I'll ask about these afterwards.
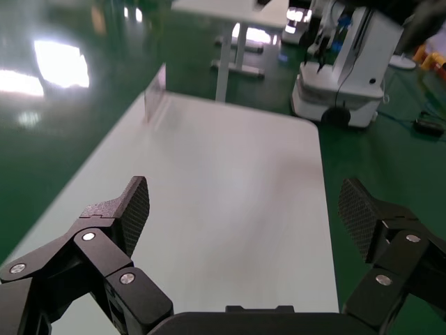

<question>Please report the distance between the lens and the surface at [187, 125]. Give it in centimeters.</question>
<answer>78.4</answer>
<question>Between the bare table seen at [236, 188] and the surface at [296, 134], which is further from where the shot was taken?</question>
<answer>surface at [296, 134]</answer>
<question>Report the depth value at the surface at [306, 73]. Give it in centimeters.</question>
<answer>162.8</answer>
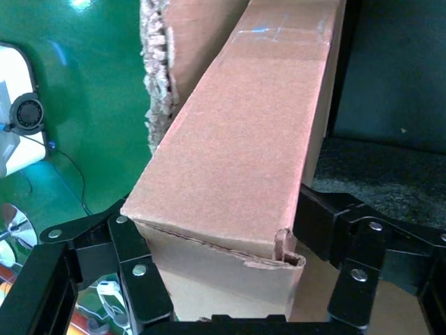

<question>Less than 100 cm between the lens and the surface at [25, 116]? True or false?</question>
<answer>false</answer>
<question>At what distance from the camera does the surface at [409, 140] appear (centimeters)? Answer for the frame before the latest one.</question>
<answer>176.9</answer>
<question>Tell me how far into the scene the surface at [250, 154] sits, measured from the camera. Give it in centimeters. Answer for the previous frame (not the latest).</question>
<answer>74.7</answer>
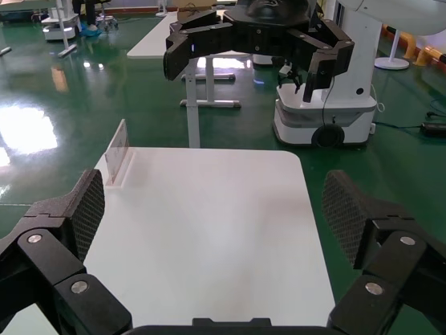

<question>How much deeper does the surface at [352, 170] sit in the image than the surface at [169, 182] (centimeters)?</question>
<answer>85.7</answer>
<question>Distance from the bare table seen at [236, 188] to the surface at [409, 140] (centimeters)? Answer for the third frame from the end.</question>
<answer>156.1</answer>
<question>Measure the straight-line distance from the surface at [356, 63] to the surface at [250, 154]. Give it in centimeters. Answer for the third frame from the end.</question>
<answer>107.0</answer>
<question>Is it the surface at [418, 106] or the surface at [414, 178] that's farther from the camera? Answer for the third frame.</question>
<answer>surface at [418, 106]</answer>
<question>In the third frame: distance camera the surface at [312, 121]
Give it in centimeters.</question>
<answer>173.6</answer>
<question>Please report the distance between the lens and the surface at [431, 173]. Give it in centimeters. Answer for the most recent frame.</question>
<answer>168.7</answer>
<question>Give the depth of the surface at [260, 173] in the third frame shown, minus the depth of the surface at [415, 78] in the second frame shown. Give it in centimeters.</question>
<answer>54.8</answer>
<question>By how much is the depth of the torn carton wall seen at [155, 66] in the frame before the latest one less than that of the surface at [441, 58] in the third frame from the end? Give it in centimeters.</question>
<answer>208.4</answer>
